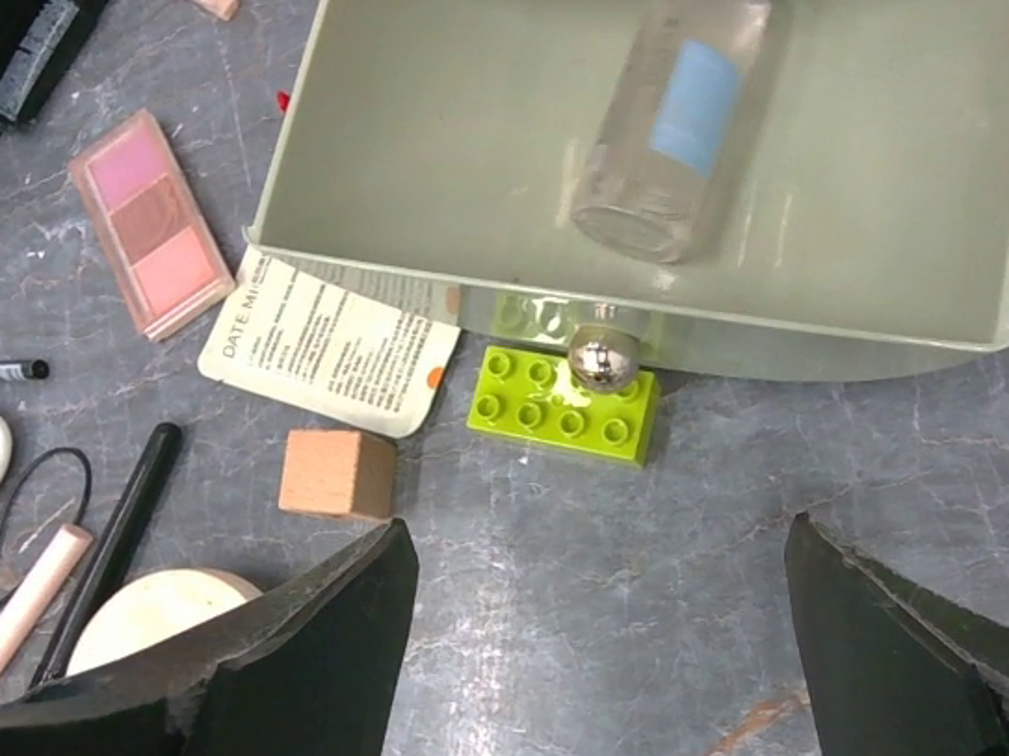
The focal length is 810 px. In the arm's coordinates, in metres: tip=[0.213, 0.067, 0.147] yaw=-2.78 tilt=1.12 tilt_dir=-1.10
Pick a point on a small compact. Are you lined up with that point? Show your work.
Small compact: at (170, 270)
Spot straight below the gripper: (689, 582)
Offset right in the image ≈ -0.218 m
Offset up in the image ≈ 0.134 m
Image right, in the arm's axes = (cos(yaw), sin(yaw)) = (cos(-2.78), sin(-2.78)) = (-0.935, -0.354)
Image up, in the arm's axes = (-sin(yaw), cos(yaw)) = (0.354, -0.935)
Move = offset right × image right + offset up × image up = -0.218 × (-0.935, -0.354) + 0.134 × (0.354, -0.935) = (0.251, -0.048) m
Goal = tip + move = (0.213, 0.067) + (0.251, -0.048) = (0.464, 0.019) m
Length of the move = √(0.251² + (-0.048)²) = 0.256 m
Lined up (within 0.02 m)? 0.256 ≥ 0.02, so no
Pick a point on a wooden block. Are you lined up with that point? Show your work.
Wooden block: at (340, 463)
Spot straight below the gripper: (689, 582)
Offset right in the image ≈ -0.120 m
Offset up in the image ≈ 0.041 m
Image right, in the arm's axes = (cos(yaw), sin(yaw)) = (cos(-2.78), sin(-2.78)) = (-0.935, -0.354)
Image up, in the arm's axes = (-sin(yaw), cos(yaw)) = (0.354, -0.935)
Move = offset right × image right + offset up × image up = -0.120 × (-0.935, -0.354) + 0.041 × (0.354, -0.935) = (0.127, 0.004) m
Goal = tip + move = (0.213, 0.067) + (0.127, 0.004) = (0.340, 0.071) m
Length of the move = √(0.127² + 0.004²) = 0.127 m
Lined up (within 0.02 m)? 0.127 ≥ 0.02, so no
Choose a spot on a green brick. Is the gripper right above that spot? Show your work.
Green brick: at (532, 407)
Spot straight below the gripper: (689, 582)
Offset right in the image ≈ -0.052 m
Offset up in the image ≈ 0.060 m
Image right, in the arm's axes = (cos(yaw), sin(yaw)) = (cos(-2.78), sin(-2.78)) = (-0.935, -0.354)
Image up, in the arm's axes = (-sin(yaw), cos(yaw)) = (0.354, -0.935)
Move = offset right × image right + offset up × image up = -0.052 × (-0.935, -0.354) + 0.060 × (0.354, -0.935) = (0.070, -0.038) m
Goal = tip + move = (0.213, 0.067) + (0.070, -0.038) = (0.283, 0.029) m
Length of the move = √(0.070² + (-0.038)²) = 0.080 m
Lined up (within 0.02 m)? 0.080 ≥ 0.02, so no
